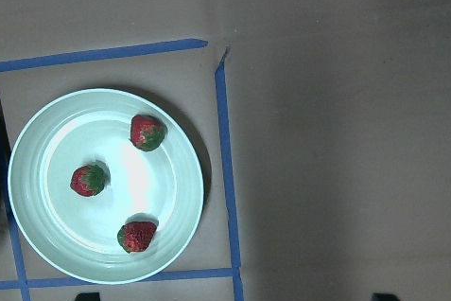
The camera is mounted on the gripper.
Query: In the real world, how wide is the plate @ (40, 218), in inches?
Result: 7.8 in
